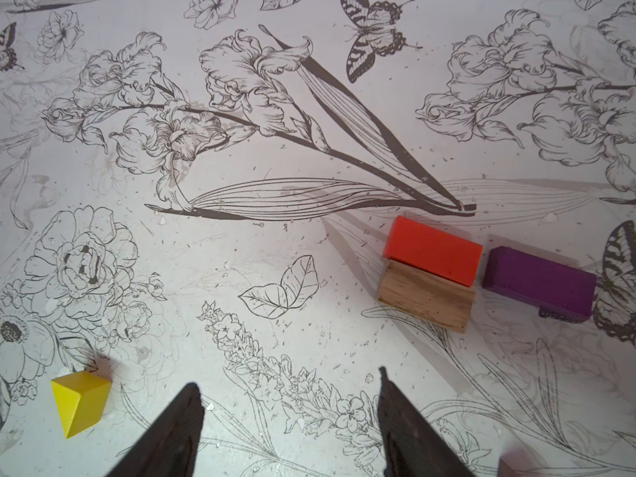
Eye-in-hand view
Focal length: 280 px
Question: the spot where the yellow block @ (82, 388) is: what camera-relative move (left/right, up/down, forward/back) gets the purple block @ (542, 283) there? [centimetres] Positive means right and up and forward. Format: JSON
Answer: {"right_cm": -32.3, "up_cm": -7.6, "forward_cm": 1.9}

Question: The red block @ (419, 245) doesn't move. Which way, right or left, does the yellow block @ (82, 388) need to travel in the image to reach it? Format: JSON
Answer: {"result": "right"}

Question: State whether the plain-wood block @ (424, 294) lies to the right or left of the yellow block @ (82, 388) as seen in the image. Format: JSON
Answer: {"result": "right"}

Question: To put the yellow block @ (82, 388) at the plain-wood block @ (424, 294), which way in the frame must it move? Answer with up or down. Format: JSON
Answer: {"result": "up"}

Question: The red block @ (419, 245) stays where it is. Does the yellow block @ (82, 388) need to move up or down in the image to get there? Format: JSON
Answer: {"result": "up"}

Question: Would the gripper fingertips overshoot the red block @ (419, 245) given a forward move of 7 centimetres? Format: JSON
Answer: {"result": false}

